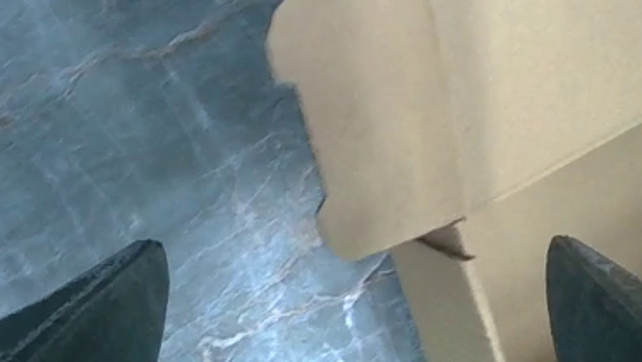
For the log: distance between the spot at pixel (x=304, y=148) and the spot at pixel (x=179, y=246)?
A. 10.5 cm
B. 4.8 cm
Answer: B.
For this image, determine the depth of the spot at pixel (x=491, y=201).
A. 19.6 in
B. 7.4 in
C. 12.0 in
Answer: B.
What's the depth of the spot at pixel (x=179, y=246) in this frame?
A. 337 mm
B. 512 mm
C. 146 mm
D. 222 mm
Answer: D.
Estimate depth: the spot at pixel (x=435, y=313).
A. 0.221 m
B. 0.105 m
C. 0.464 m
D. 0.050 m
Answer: A.
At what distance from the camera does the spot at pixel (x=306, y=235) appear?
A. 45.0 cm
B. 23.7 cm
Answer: B.
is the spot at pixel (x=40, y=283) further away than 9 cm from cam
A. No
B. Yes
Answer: B.
